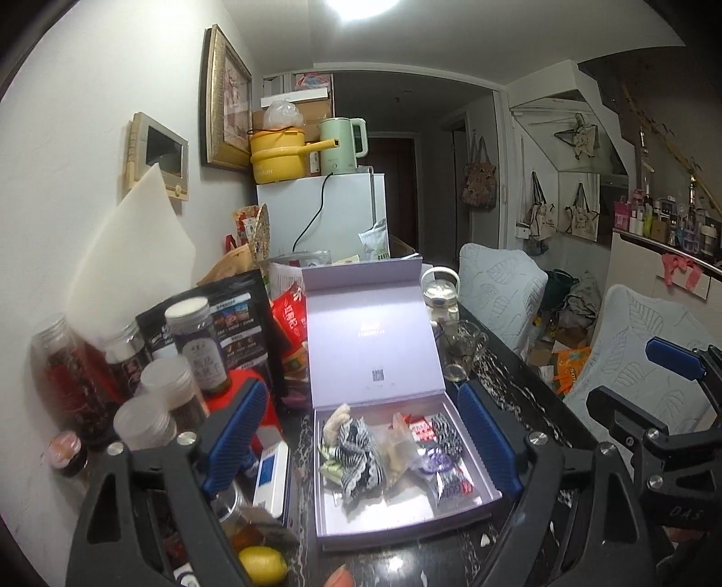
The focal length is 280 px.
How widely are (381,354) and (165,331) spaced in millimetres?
352

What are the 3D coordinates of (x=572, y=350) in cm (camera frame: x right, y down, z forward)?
(125.0, 26.8, 125.3)

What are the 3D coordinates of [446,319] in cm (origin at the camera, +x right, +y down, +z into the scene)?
(19.7, 3.3, 61.2)

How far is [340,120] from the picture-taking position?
36.64 inches

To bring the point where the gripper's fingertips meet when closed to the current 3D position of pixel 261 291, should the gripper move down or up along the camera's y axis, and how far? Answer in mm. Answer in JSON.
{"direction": "up", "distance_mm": 56}

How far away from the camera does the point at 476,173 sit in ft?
6.739

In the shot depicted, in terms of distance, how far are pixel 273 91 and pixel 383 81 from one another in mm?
869

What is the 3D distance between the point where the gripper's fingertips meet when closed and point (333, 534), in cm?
23.5

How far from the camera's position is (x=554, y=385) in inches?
47.55

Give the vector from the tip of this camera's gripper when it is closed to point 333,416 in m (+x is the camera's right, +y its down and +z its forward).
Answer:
(-0.039, 0.130, 0.253)

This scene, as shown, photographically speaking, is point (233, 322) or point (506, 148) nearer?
point (233, 322)

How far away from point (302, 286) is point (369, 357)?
0.249 m

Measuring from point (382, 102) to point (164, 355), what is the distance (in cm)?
278.3

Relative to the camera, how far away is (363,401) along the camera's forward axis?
430 millimetres

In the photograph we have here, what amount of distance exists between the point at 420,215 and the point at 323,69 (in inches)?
113.80

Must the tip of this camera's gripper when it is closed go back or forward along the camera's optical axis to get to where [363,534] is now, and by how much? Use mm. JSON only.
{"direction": "forward", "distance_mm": 96}

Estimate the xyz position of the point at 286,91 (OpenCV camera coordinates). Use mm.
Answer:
(-442, -1288, 1265)

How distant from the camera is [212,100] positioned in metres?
0.540

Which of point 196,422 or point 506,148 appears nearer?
point 196,422

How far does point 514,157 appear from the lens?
163.2cm

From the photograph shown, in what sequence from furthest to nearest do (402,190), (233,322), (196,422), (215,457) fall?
(402,190), (233,322), (196,422), (215,457)

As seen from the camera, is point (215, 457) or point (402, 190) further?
point (402, 190)

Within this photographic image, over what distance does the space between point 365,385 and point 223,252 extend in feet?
2.170

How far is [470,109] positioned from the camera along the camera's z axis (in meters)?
1.928

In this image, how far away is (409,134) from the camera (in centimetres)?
342.4

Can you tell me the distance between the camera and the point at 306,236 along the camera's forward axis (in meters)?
1.063

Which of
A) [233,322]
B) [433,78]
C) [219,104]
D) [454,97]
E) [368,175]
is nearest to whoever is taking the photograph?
[233,322]
